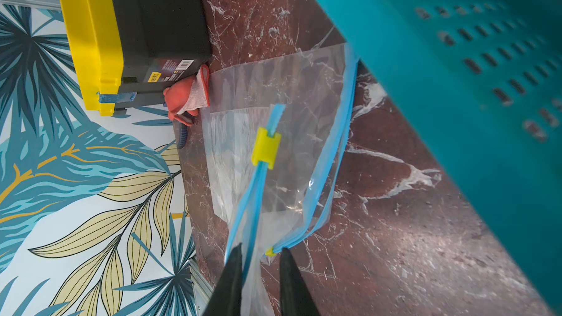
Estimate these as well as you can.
<question>Range to the teal basket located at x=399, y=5? [cm] Roughly is fine.</question>
<answer>6 cm.</answer>
<question>I need to point straight at the teal basket. How much left/right, how much up/down? [cm] Roughly is fine.</question>
<answer>Right: 4 cm, up: 9 cm.</answer>
